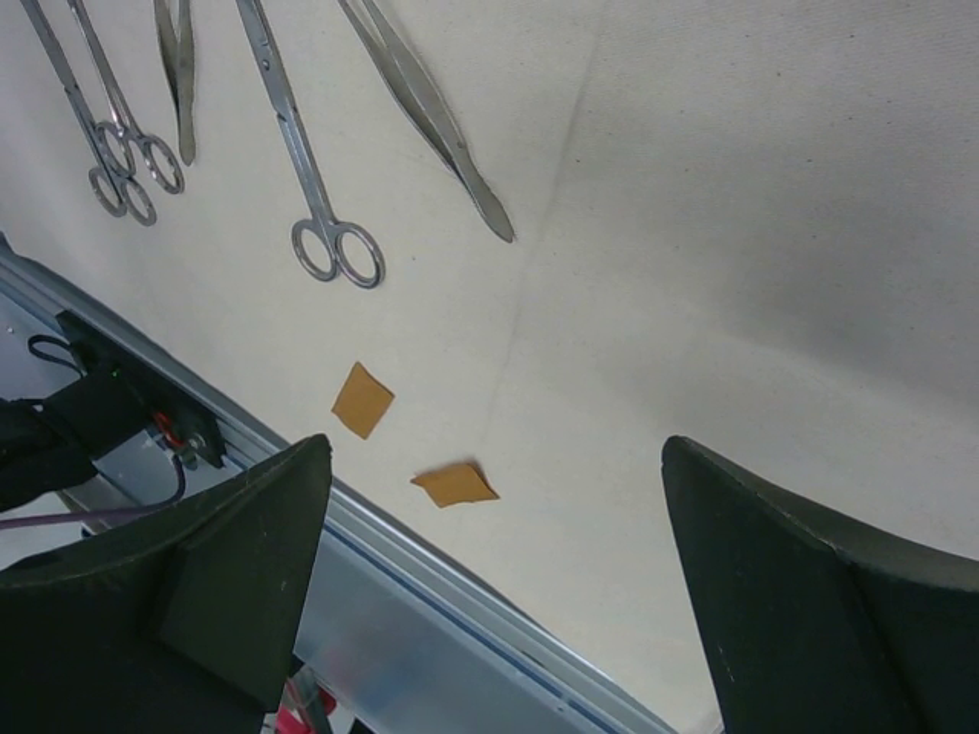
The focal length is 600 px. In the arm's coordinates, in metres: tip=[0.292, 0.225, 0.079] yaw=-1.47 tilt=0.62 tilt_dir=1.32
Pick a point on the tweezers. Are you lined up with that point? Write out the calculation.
Tweezers: pixel (406, 77)
Spot straight below the gripper: (612, 324)
Error right in the picture: about -0.073 m
Error up in the picture: about 0.066 m
Picture right, in the arm's axes = (cos(yaw), sin(yaw)) = (cos(-1.47), sin(-1.47)) = (0.101, -0.995)
Picture up, in the arm's axes = (-sin(yaw), cos(yaw)) = (0.995, 0.101)
Move = error right * picture right + error up * picture up = -0.073 * (0.101, -0.995) + 0.066 * (0.995, 0.101) = (0.058, 0.079) m
New position = tip + move = (0.292, 0.225) + (0.058, 0.079) = (0.350, 0.304) m
Distance to move = sqrt(0.058^2 + 0.079^2) = 0.098 m
Lined up (within 0.02 m)? 0.098 >= 0.02, so no
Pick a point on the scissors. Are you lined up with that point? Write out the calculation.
Scissors: pixel (321, 225)
Spot straight below the gripper: (612, 324)
Error right in the picture: about -0.131 m
Error up in the picture: about 0.001 m
Picture right, in the arm's axes = (cos(yaw), sin(yaw)) = (cos(-1.47), sin(-1.47)) = (0.101, -0.995)
Picture up, in the arm's axes = (-sin(yaw), cos(yaw)) = (0.995, 0.101)
Move = error right * picture right + error up * picture up = -0.131 * (0.101, -0.995) + 0.001 * (0.995, 0.101) = (-0.012, 0.130) m
New position = tip + move = (0.292, 0.225) + (-0.012, 0.130) = (0.280, 0.355) m
Distance to move = sqrt((-0.012)^2 + 0.130^2) = 0.131 m
Lined up (within 0.02 m)? 0.131 >= 0.02, so no
